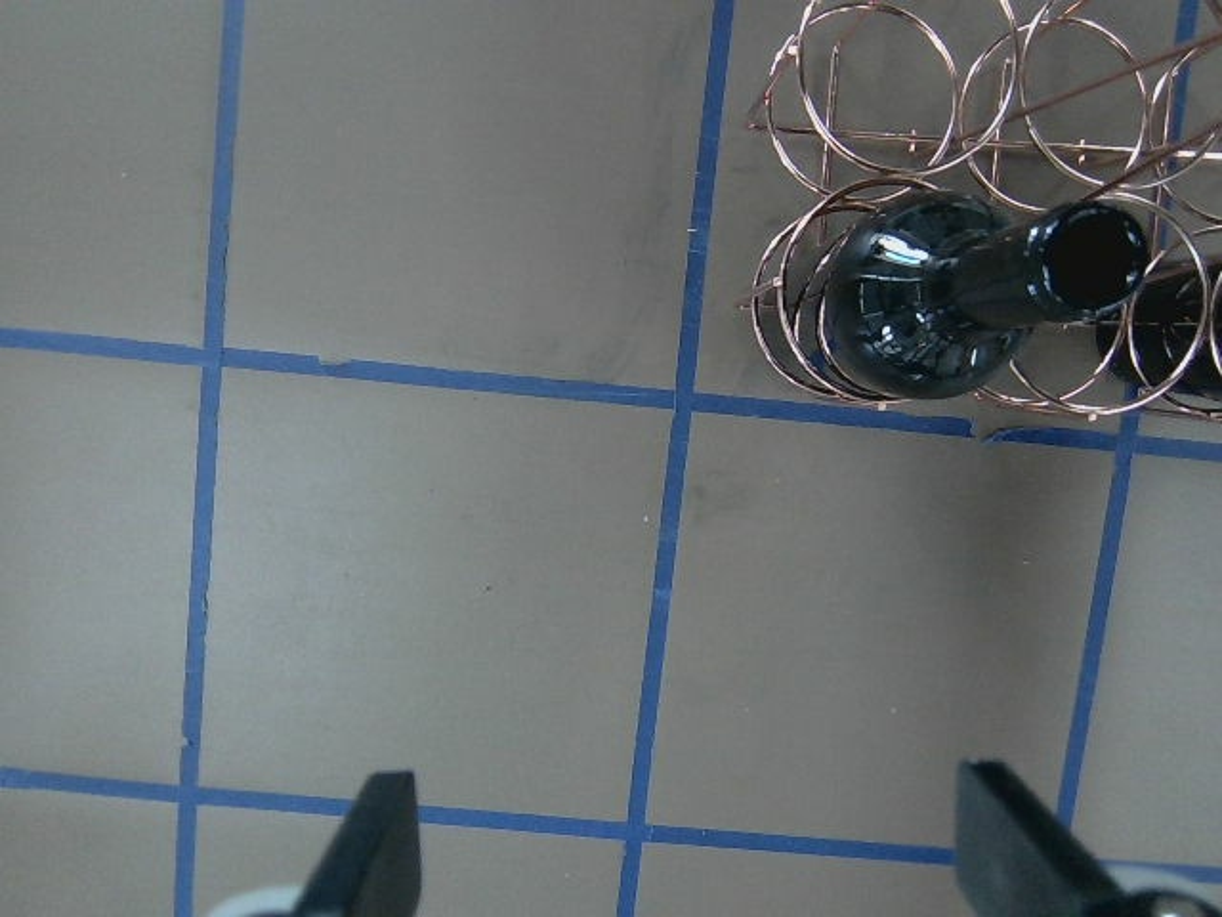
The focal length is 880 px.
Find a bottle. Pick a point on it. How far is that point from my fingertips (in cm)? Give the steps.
Where the fingertips would meet: pixel (682, 785), depth ≈ 16.0 cm
Bottle: pixel (940, 287), depth ≈ 27.1 cm
Ahead = object depth - fingertip depth = 27.1 - 16.0 = 11.1 cm
Right of the fingertips ≈ 8.7 cm
Down from the fingertips ≈ -11.1 cm
Distance = sqrt(ahead^2 + right^2 + down^2) = sqrt(11.1^2 + 8.7^2 + (-11.1)^2) = 17.9 cm
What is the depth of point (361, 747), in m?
0.480
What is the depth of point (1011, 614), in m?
0.477
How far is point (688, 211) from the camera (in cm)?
45.2
